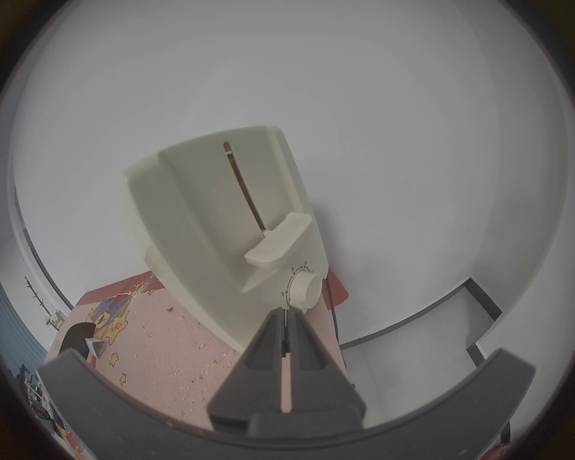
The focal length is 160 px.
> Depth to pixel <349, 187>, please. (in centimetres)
29.2 cm
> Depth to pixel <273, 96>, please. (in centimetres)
19.6 cm
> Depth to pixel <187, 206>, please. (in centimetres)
6.2 cm
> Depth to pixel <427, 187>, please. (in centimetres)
28.8 cm
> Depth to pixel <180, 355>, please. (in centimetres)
12.5 cm
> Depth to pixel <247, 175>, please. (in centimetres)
8.8 cm
